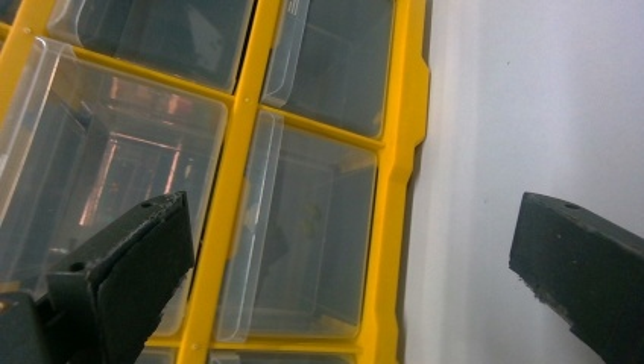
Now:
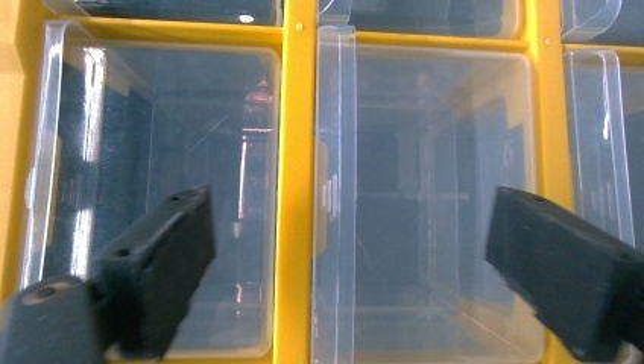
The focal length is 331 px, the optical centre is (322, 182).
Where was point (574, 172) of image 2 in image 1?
[241, 195]
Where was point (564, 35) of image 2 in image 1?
[261, 99]
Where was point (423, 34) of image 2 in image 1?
[151, 68]
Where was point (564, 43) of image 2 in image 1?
[261, 104]
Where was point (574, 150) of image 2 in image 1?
[245, 180]
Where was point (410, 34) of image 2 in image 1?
[138, 65]
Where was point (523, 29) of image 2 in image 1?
[235, 87]
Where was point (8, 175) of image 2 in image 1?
out of view
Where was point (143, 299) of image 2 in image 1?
on the gripper
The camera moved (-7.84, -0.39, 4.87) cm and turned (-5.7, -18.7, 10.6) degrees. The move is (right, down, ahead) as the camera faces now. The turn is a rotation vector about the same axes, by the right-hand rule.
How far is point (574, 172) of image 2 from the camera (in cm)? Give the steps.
Match in image 1: (241, 195)
Lens distortion: small
With the camera's turn undone = (241, 195) rotated by (5.7, 18.7, -10.6) degrees = (351, 166)
Parallax in x = 351 - 574 = -223 px
Pixels from centre = 351 - 322 = 29 px
Depth = (focal length × move right - pixels from centre × move ahead) / parallax = (331 × (-7.84) - 29 × 4.87) / (-223) = (-2595.04 - 141.23) / (-223) = -2736.27 / (-223) = 12.3 cm
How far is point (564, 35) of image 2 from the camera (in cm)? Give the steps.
Match in image 1: (261, 99)
Lens distortion: small
With the camera's turn undone = (261, 99) rotated by (5.7, 18.7, -10.6) degrees = (352, 67)
Parallax in x = 352 - 564 = -212 px
Pixels from centre = 352 - 322 = 30 px
Depth = (focal length × move right - pixels from centre × move ahead) / parallax = (331 × (-7.84) - 30 × 4.87) / (-212) = (-2595.04 - 146.1) / (-212) = -2741.14 / (-212) = 12.9 cm
